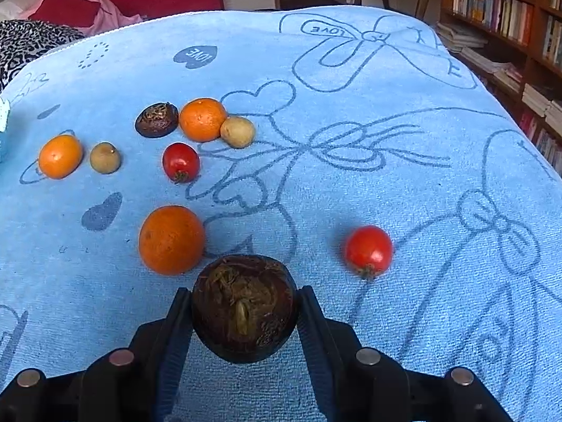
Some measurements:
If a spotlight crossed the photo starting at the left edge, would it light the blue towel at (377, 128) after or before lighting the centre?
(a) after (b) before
a
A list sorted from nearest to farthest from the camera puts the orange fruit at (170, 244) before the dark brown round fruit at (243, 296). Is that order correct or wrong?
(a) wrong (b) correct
a
